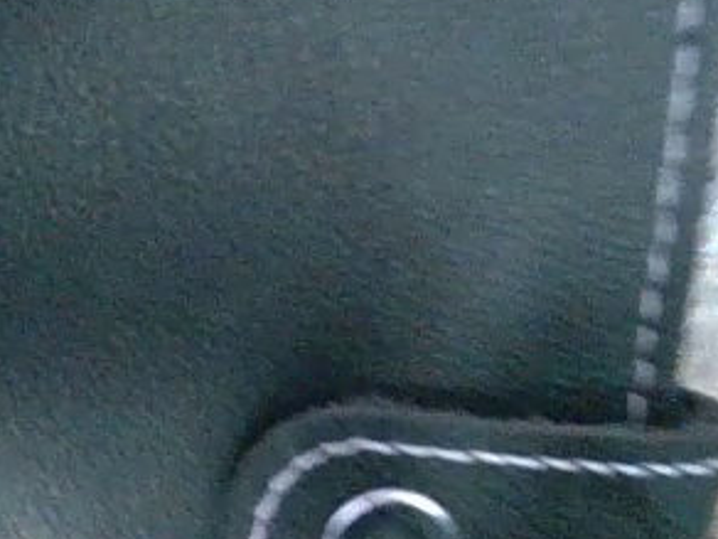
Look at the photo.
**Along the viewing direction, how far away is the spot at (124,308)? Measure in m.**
0.069 m.

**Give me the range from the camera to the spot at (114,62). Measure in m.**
0.064 m.

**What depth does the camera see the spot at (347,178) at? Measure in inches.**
2.7 in.

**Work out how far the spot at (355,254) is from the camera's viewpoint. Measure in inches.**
2.8 in.

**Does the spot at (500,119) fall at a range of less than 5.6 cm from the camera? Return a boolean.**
False

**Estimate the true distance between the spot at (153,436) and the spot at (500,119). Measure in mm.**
35 mm.

